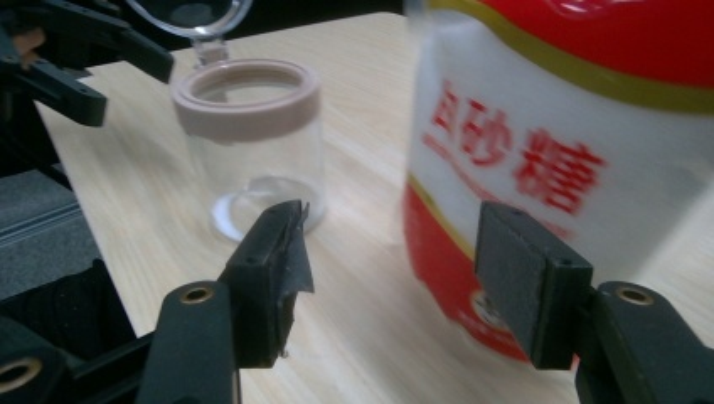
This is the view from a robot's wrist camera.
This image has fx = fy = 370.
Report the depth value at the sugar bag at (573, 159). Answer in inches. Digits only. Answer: 4.1
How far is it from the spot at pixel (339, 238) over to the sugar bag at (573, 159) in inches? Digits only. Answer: 6.3
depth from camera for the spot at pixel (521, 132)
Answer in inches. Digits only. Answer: 4.5
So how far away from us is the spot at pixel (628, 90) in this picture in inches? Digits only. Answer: 3.6
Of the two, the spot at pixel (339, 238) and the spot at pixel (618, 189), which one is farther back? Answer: spot at pixel (339, 238)
